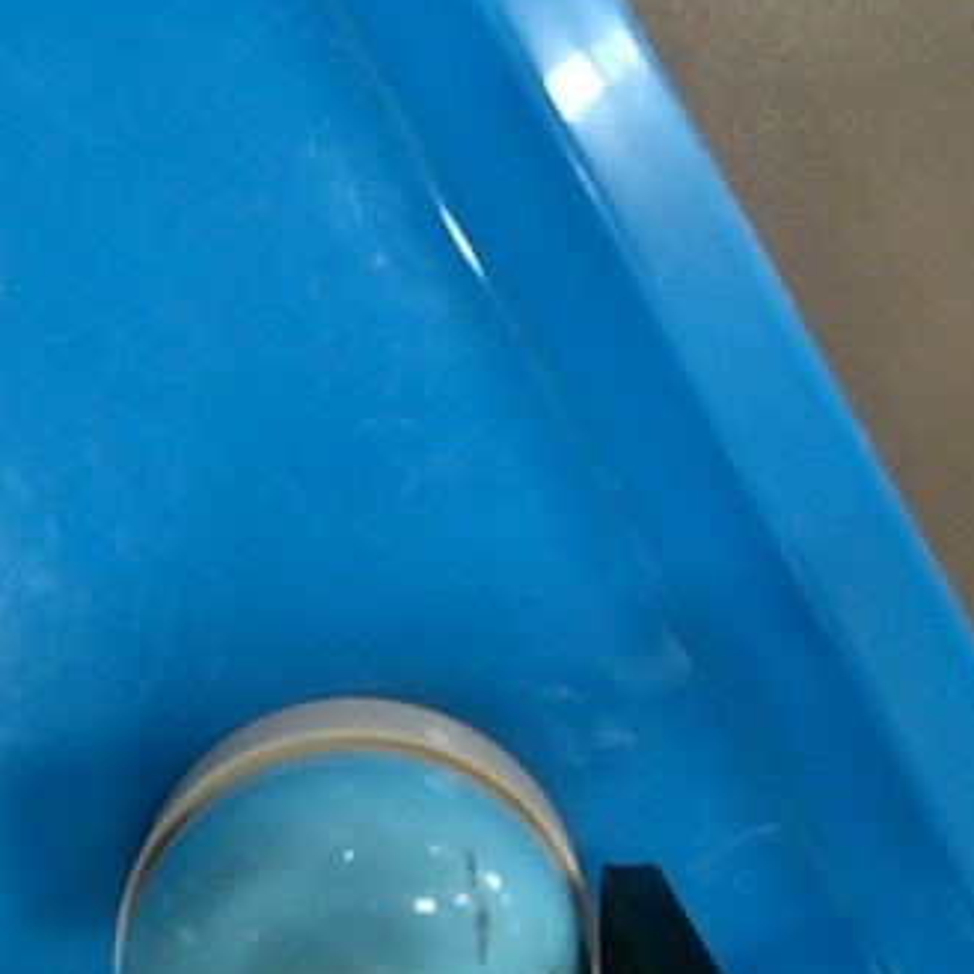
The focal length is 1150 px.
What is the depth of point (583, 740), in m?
0.161
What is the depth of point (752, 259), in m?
0.128
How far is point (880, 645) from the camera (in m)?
0.130
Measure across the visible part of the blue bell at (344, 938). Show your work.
True span ~ 6.0 cm
Endpoints: (117, 938), (595, 938)
Span in pixels = 595 - 117 = 478 px
